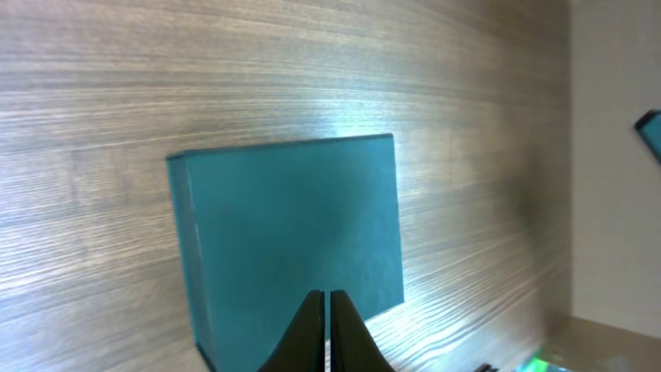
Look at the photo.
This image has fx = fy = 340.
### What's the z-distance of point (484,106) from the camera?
579 mm.

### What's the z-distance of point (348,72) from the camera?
408 mm.

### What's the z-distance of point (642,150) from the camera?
685 mm.

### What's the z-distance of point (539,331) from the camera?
728 mm.

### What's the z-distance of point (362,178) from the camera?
320 mm.

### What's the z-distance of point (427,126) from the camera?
494 mm.

